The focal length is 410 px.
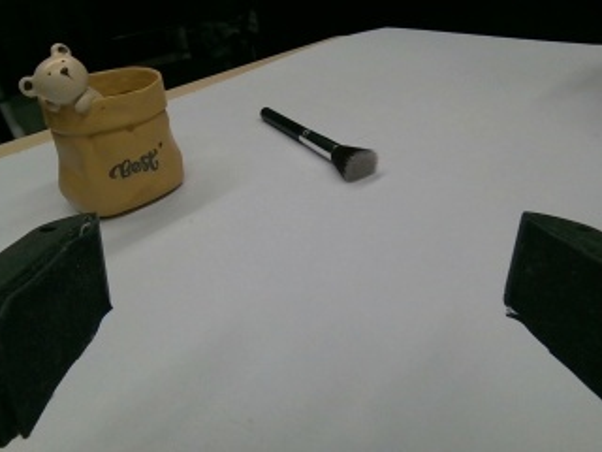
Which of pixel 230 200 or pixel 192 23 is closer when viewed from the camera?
pixel 230 200

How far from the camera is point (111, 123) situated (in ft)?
0.775

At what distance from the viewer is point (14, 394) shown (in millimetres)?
59

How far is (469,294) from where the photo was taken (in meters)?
0.195

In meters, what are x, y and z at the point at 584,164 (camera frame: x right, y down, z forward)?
(0.195, -0.042, 0.292)

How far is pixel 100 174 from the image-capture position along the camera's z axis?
0.246m

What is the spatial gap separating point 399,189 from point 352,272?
0.288ft

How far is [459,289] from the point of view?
19.8cm

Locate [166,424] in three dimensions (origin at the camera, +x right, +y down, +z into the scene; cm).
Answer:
(-4.9, 7.2, 14.5)

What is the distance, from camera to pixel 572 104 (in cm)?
38.1

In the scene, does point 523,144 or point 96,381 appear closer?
point 96,381

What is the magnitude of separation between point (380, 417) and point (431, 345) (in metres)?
0.040

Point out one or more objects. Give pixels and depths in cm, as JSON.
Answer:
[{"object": "pot", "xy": [113, 142], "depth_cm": 24.1}, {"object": "brush", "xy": [318, 144], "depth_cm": 31.6}]

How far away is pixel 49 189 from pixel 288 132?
7.61 inches

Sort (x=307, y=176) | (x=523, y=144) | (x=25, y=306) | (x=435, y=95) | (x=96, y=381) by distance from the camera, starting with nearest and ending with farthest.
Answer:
1. (x=25, y=306)
2. (x=96, y=381)
3. (x=307, y=176)
4. (x=523, y=144)
5. (x=435, y=95)

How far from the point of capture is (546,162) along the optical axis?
295 mm

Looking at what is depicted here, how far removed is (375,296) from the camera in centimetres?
19.5

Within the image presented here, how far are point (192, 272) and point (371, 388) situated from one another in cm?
10.7
